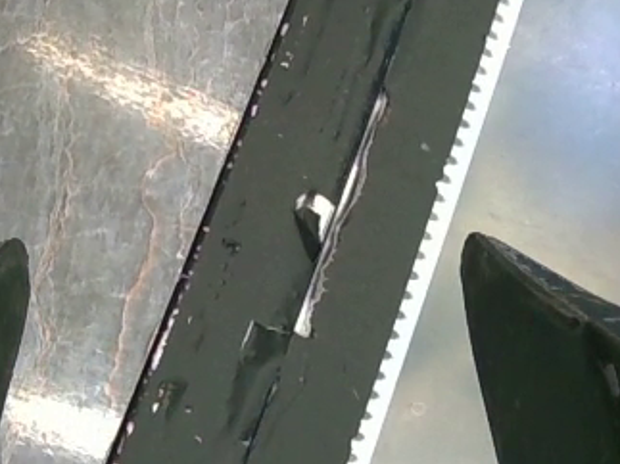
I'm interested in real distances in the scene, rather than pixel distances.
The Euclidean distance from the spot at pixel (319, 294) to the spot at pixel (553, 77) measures 19.3 cm.
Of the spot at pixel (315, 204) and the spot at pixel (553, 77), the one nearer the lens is the spot at pixel (315, 204).
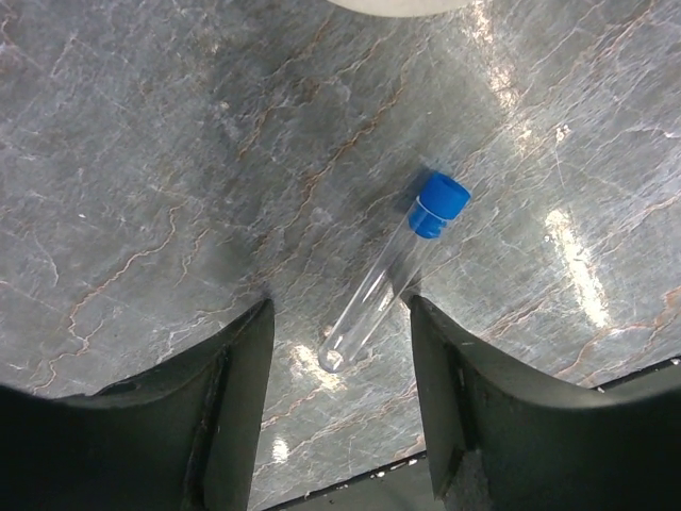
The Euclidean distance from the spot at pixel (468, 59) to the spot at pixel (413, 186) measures 3.7 cm.
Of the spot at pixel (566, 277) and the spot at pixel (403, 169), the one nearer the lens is the spot at pixel (403, 169).
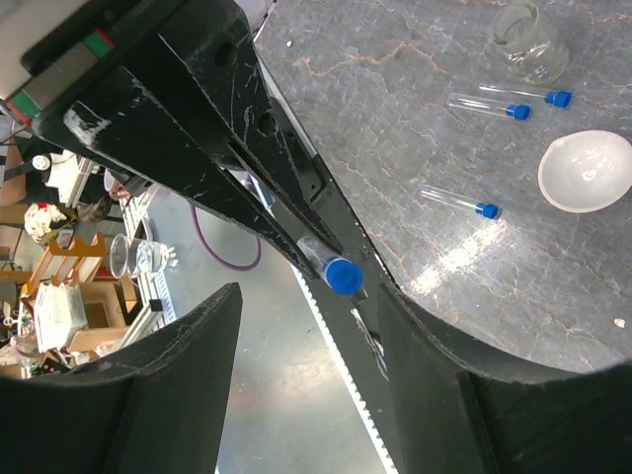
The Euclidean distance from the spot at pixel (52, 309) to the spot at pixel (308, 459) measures 241.0 cm.
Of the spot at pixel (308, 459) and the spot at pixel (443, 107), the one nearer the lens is the spot at pixel (443, 107).
